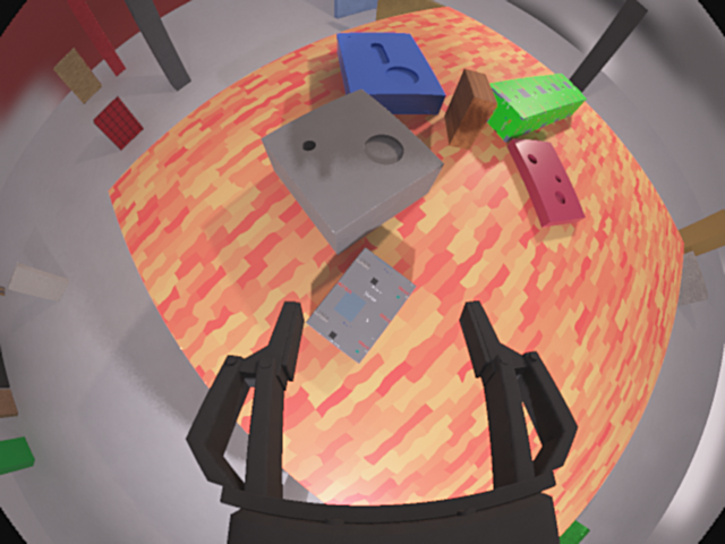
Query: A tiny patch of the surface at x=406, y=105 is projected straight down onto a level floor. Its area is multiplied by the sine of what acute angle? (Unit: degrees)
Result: 0
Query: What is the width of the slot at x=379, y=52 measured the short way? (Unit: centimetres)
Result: 1.9
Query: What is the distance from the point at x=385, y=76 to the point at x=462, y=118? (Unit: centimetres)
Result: 11.5
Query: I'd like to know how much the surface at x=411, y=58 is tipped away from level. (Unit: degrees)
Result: 0
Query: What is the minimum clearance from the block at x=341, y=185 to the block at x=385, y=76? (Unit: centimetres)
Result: 1.3
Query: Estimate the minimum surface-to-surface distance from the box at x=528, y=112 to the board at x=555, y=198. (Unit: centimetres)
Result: 0.6
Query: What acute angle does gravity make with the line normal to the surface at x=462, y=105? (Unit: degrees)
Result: 89
